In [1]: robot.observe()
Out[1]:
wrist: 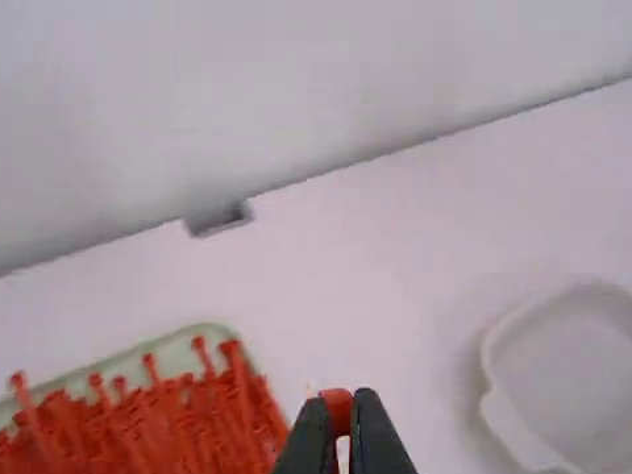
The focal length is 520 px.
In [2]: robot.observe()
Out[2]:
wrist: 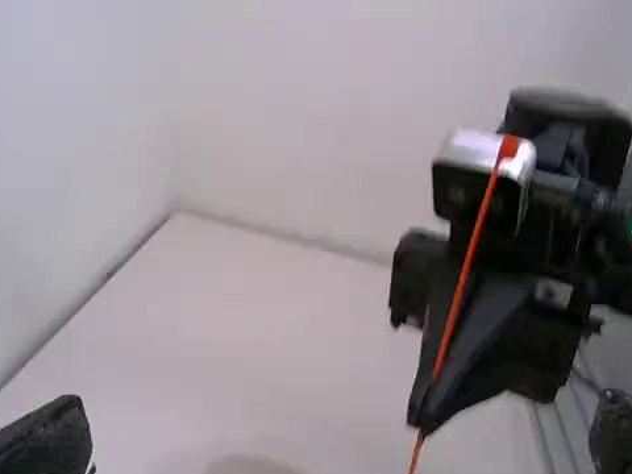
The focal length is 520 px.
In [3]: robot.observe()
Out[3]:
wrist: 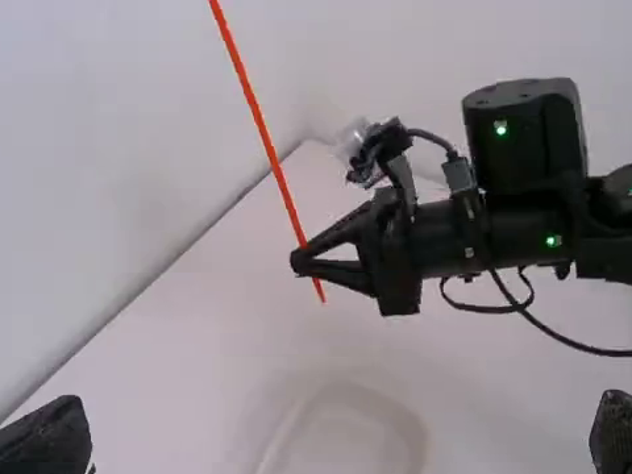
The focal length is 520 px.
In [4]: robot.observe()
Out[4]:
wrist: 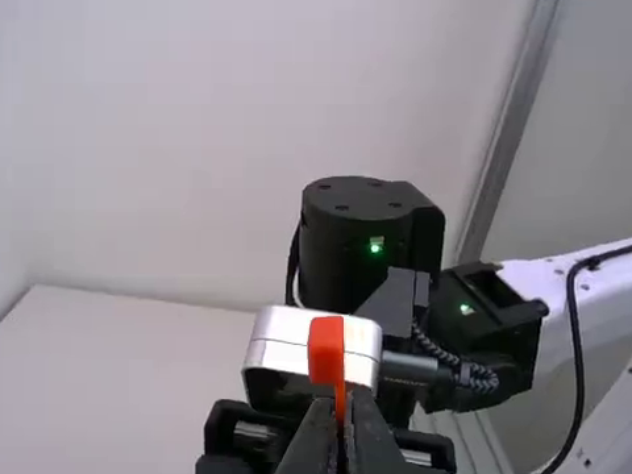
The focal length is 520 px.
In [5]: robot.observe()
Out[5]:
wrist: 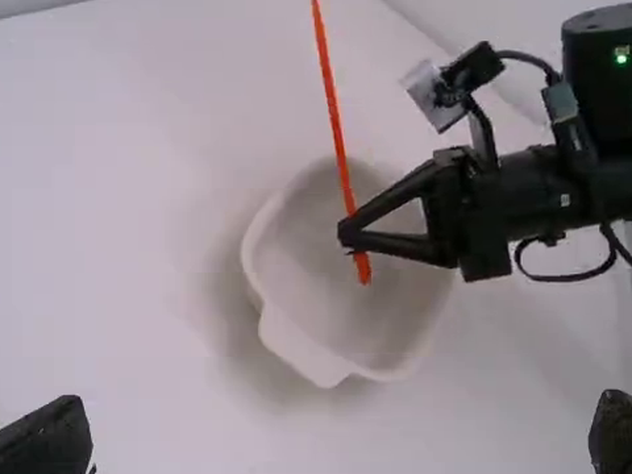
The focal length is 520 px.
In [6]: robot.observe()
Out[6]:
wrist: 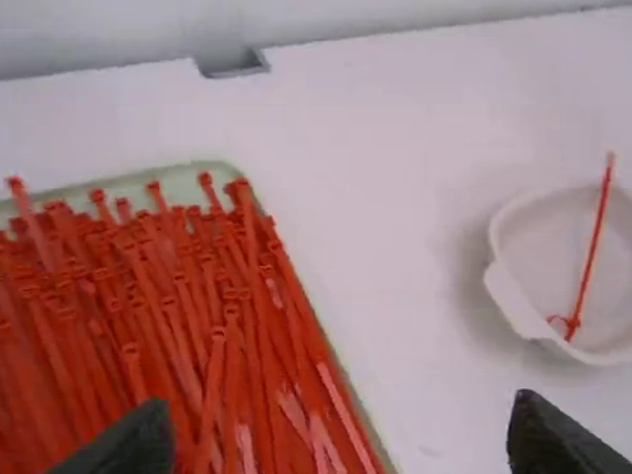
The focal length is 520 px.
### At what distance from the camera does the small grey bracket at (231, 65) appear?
0.481 m

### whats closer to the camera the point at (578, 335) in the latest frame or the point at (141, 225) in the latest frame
The point at (141, 225) in the latest frame

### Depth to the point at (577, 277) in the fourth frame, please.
0.326 m

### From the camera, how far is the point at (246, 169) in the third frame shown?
0.854 m

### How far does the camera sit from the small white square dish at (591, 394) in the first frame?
0.411 m

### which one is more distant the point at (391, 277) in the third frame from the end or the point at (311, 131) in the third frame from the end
The point at (311, 131) in the third frame from the end

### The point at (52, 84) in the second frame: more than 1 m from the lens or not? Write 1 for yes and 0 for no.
0

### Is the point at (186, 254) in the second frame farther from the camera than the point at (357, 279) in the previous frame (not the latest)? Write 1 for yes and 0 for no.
1

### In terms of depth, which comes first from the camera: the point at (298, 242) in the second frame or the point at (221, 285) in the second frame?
The point at (221, 285) in the second frame

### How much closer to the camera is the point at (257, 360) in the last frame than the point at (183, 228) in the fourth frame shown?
0.633 m

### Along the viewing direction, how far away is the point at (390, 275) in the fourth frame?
0.256 m

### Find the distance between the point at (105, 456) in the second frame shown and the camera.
0.558 m

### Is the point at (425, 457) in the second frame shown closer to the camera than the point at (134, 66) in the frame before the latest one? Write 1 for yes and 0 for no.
0

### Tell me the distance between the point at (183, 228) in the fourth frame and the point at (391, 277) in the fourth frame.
0.746 m

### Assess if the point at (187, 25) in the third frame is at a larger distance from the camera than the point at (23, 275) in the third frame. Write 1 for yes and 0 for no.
1

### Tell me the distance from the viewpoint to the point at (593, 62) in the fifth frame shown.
0.267 m

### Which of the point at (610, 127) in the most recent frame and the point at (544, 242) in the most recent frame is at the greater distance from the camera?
The point at (610, 127) in the most recent frame

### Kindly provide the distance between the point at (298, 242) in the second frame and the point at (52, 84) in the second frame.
0.548 m

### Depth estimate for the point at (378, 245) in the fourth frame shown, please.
0.247 m

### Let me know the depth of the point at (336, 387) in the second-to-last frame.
0.339 m

